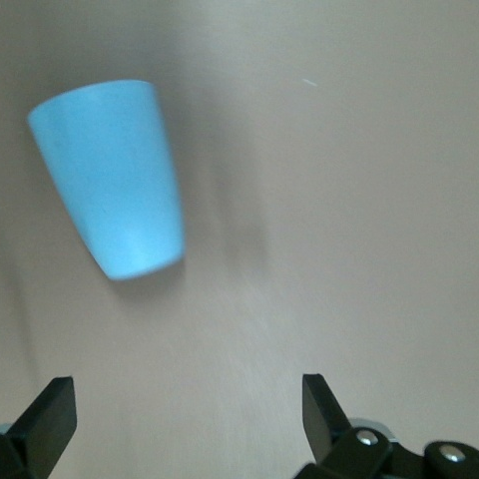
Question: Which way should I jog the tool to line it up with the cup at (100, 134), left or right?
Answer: left

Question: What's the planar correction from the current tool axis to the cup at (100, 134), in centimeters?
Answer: left: 4.6 cm; up: 10.9 cm

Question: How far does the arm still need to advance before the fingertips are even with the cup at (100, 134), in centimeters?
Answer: around 4.3 cm

